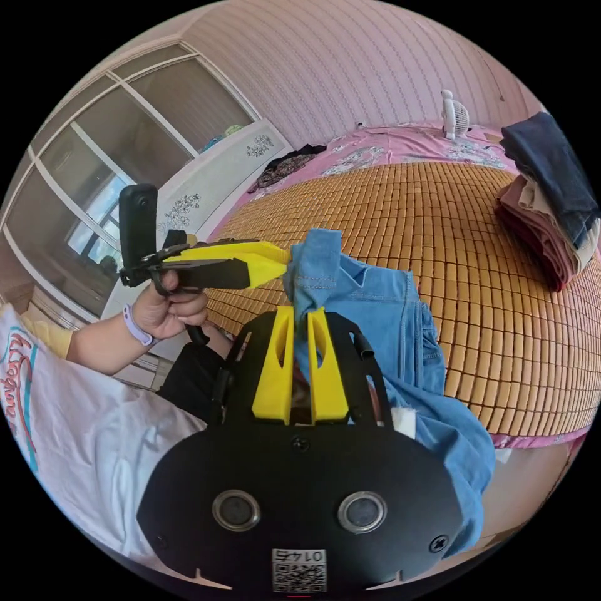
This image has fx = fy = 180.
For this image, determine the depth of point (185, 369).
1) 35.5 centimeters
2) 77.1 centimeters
1) 35.5 centimeters

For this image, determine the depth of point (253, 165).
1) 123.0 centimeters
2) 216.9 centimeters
1) 123.0 centimeters

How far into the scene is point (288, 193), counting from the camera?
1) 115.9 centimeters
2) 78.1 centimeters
2) 78.1 centimeters

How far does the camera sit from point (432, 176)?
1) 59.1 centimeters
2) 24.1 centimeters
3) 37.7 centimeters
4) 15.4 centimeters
3) 37.7 centimeters

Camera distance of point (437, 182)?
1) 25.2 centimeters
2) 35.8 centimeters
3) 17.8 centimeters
2) 35.8 centimeters

